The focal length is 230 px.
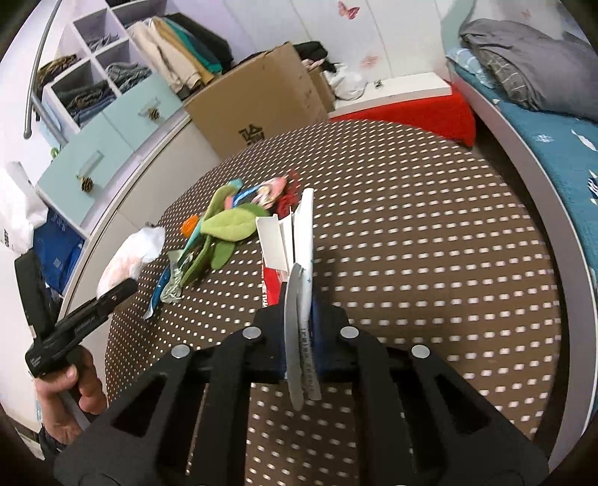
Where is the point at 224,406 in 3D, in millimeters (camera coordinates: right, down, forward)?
(-18, 43, 42)

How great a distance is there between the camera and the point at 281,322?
0.269ft

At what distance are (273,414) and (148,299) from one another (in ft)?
0.804

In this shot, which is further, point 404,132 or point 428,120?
point 428,120

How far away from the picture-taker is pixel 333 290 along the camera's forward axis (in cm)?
16.2

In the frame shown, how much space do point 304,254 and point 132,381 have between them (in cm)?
29.1

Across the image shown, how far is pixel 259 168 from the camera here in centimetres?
33.0

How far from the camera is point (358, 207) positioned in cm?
19.9

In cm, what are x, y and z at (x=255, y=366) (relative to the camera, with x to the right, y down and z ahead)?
(-1.4, 4.2, 6.2)

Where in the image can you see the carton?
(295, 261)

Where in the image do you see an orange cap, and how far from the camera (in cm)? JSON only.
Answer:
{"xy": [189, 225], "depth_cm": 28.0}

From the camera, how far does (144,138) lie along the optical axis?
73.5 cm

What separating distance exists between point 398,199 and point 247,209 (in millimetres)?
144

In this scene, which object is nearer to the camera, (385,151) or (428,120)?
(385,151)

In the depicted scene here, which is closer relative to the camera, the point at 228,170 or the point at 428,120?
the point at 228,170

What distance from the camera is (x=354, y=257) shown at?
171 mm

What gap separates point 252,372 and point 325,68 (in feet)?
4.368

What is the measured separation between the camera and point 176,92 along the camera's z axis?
831 mm

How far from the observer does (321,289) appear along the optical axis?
6.61 inches
